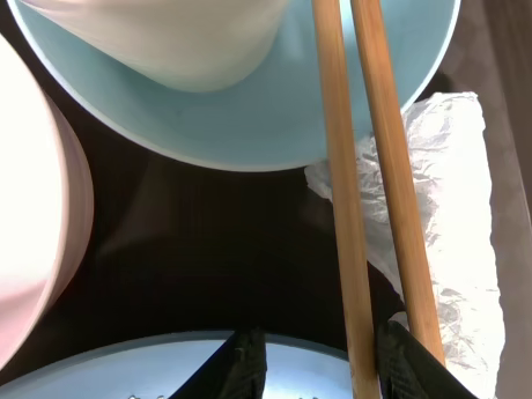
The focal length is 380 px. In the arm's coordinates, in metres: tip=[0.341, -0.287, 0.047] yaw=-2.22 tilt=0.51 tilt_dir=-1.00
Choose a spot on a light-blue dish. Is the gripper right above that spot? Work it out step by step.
Light-blue dish: pixel (234, 116)
Spot straight below the gripper: (290, 299)
Gap right in the picture: about -0.022 m
Gap up in the picture: about 0.067 m
Picture right, in the arm's axes = (cos(yaw), sin(yaw)) = (cos(-2.22), sin(-2.22)) = (-0.605, -0.797)
Picture up, in the arm's axes = (-sin(yaw), cos(yaw)) = (0.797, -0.605)
Move = gap right * picture right + gap up * picture up = -0.022 * (-0.605, -0.797) + 0.067 * (0.797, -0.605) = (0.067, -0.023) m
Goal = tip + move = (0.341, -0.287) + (0.067, -0.023) = (0.408, -0.310) m
Length of the move = sqrt(0.067^2 + (-0.023)^2) = 0.071 m
Lined up (within 0.02 m)? 0.071 >= 0.02, so no
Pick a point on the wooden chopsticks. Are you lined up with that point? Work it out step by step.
Wooden chopsticks: pixel (342, 231)
Spot straight below the gripper: (290, 299)
Gap right in the picture: about 0.006 m
Gap up in the picture: about 0.028 m
Picture right, in the arm's axes = (cos(yaw), sin(yaw)) = (cos(-2.22), sin(-2.22)) = (-0.605, -0.797)
Picture up, in the arm's axes = (-sin(yaw), cos(yaw)) = (0.797, -0.605)
Move = gap right * picture right + gap up * picture up = 0.006 * (-0.605, -0.797) + 0.028 * (0.797, -0.605) = (0.019, -0.022) m
Goal = tip + move = (0.341, -0.287) + (0.019, -0.022) = (0.360, -0.309) m
Length of the move = sqrt(0.019^2 + (-0.022)^2) = 0.029 m
Lined up (within 0.02 m)? 0.029 >= 0.02, so no
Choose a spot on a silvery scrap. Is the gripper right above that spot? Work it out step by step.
Silvery scrap: pixel (452, 208)
Spot straight below the gripper: (290, 299)
Gap right in the picture: about 0.045 m
Gap up in the picture: about 0.035 m
Picture right, in the arm's axes = (cos(yaw), sin(yaw)) = (cos(-2.22), sin(-2.22)) = (-0.605, -0.797)
Picture up, in the arm's axes = (-sin(yaw), cos(yaw)) = (0.797, -0.605)
Move = gap right * picture right + gap up * picture up = 0.045 * (-0.605, -0.797) + 0.035 * (0.797, -0.605) = (0.001, -0.057) m
Goal = tip + move = (0.341, -0.287) + (0.001, -0.057) = (0.342, -0.344) m
Length of the move = sqrt(0.001^2 + (-0.057)^2) = 0.057 m
Lined up (within 0.02 m)? 0.057 >= 0.02, so no
